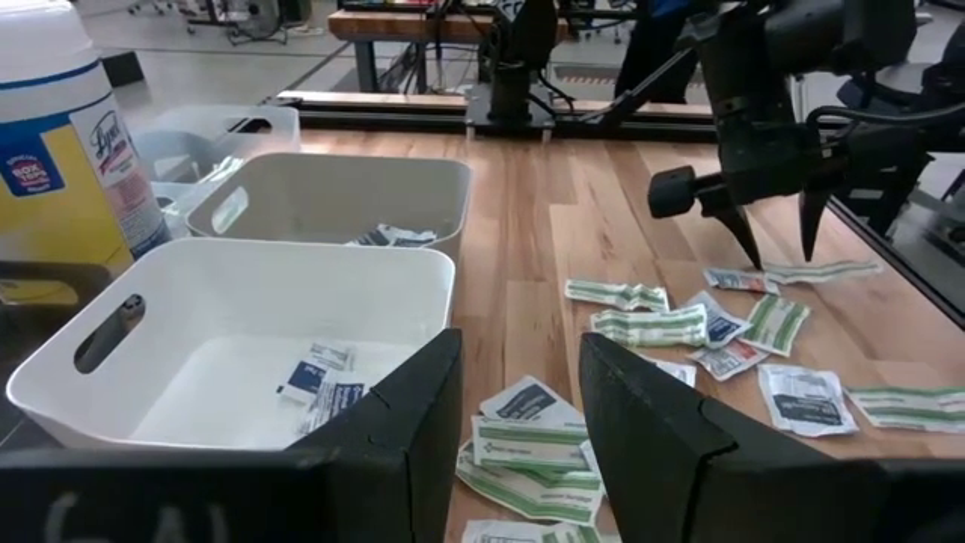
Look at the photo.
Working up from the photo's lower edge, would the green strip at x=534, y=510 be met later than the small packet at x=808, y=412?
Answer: no
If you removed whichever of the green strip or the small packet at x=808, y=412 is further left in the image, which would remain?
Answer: the small packet
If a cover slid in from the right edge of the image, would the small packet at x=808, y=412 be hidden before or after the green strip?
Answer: before
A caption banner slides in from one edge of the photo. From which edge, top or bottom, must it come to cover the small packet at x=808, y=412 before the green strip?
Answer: top
